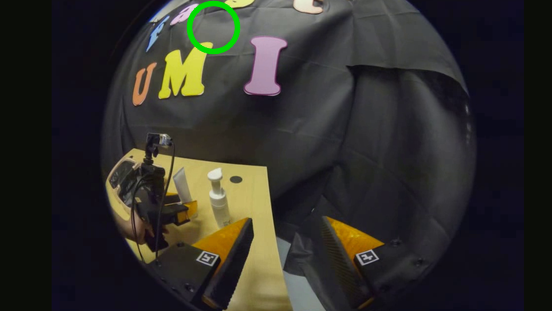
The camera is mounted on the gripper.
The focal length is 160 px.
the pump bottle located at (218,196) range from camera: 36.9cm.
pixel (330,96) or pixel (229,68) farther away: Pixel (330,96).
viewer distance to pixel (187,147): 80.7cm.
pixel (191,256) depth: 6.5cm.
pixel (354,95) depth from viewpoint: 75.5cm.
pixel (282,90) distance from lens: 72.7cm.
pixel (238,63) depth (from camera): 63.9cm.
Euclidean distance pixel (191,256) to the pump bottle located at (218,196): 32.2cm.
